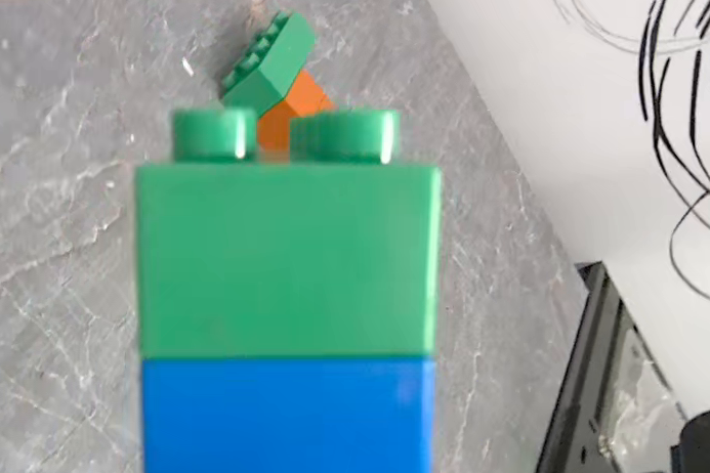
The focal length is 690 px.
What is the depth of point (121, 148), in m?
0.303
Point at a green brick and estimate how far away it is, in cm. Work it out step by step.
Location: (286, 255)
Endpoints: (137, 261), (436, 261)
Apparent size = 436 - 137 = 299 px
Real size ≈ 3.2 cm
Depth = focal length × real size / apparent size = 690 × 3.2 / 299 = 7.4 cm
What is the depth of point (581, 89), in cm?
63.4
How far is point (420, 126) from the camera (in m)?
0.517
